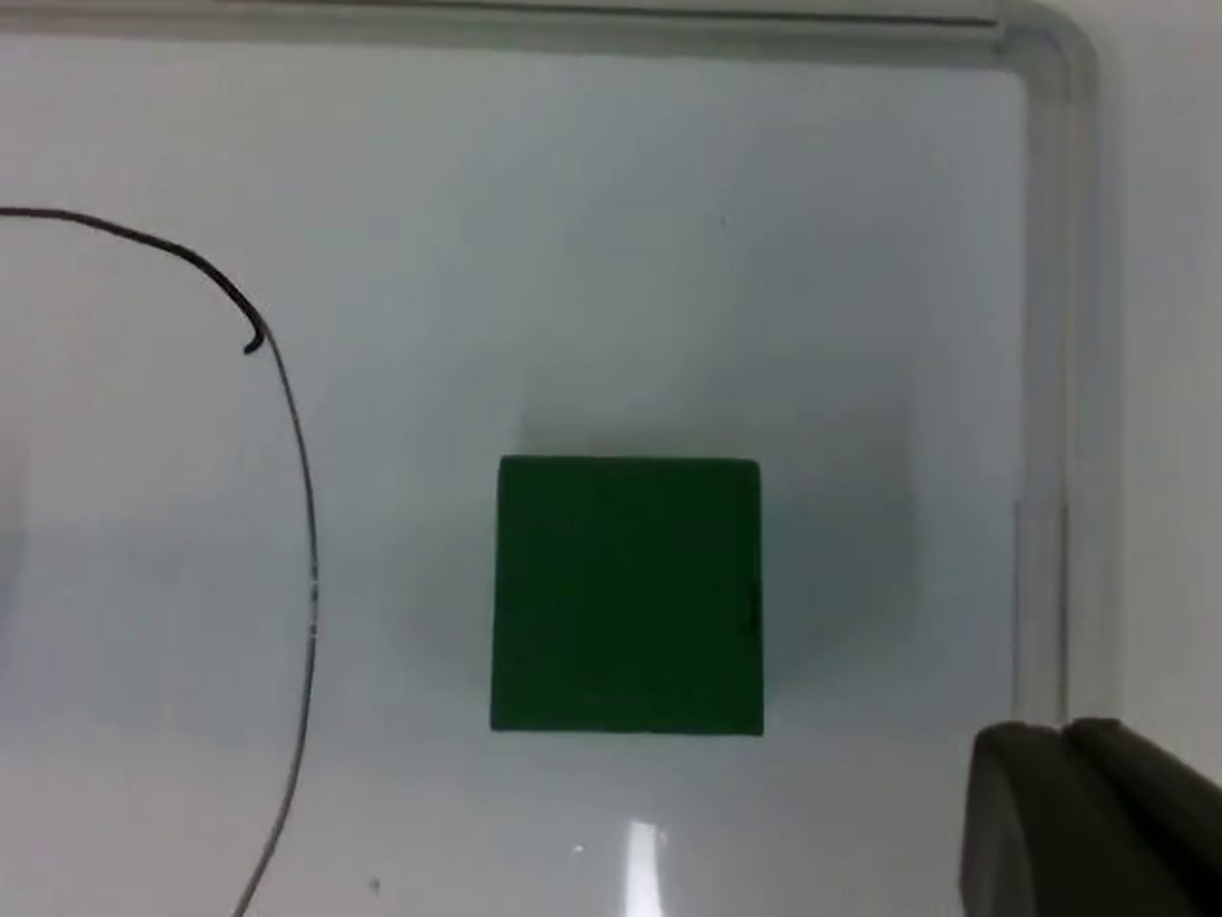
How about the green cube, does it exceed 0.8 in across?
Yes.
